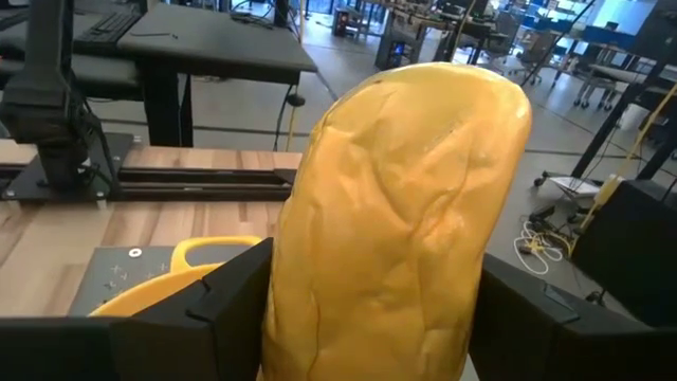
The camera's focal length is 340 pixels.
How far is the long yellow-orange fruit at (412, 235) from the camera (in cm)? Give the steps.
Actual span ≈ 4.6 cm
Edge pixels: (288, 200), (482, 255)
Apparent span = sqrt((482 - 288)^2 + (255 - 200)^2) = 202 px
Distance from the camera = focal length * actual span / apparent span = 340 * 4.6 / 202 = 7.7 cm
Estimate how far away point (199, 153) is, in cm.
70.5
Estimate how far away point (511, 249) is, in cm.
209.5
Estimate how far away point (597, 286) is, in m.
1.947
